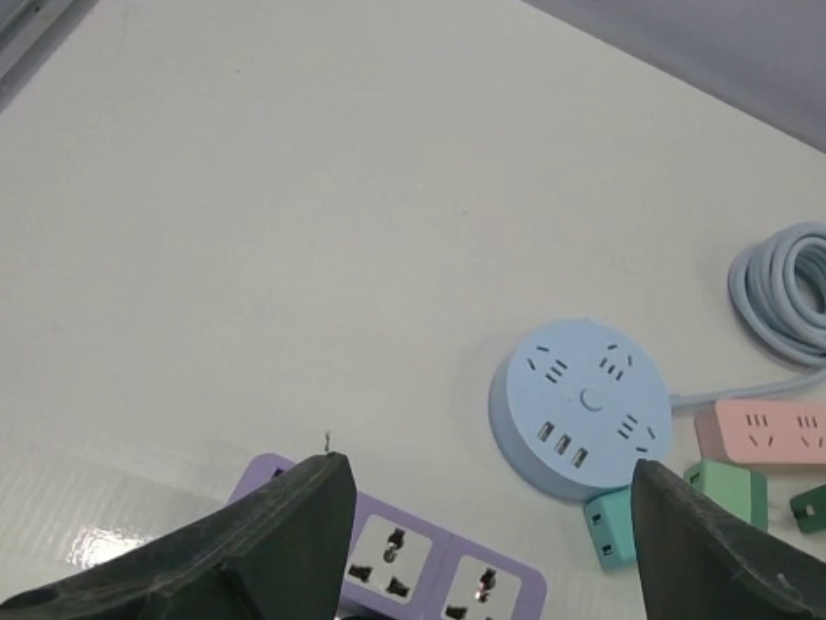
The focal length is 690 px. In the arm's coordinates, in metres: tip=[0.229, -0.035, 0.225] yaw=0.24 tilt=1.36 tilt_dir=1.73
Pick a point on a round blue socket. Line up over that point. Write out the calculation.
Round blue socket: pixel (579, 408)
Going straight down, the gripper lands at: (359, 600)
Gap right in the image ≈ 0.114 m
Gap up in the image ≈ 0.115 m
Image right, in the arm's axes = (cos(yaw), sin(yaw)) = (cos(0.24), sin(0.24)) = (0.971, 0.238)
Image up, in the arm's axes = (-sin(yaw), cos(yaw)) = (-0.238, 0.971)
Move = gap right * image right + gap up * image up = 0.114 * (0.971, 0.238) + 0.115 * (-0.238, 0.971) = (0.083, 0.139) m
Goal = tip + move = (0.229, -0.035) + (0.083, 0.139) = (0.312, 0.104) m
Length of the move = sqrt(0.083^2 + 0.139^2) = 0.162 m
Lined up before moving (within 0.02 m)? 0.162 >= 0.02, so no
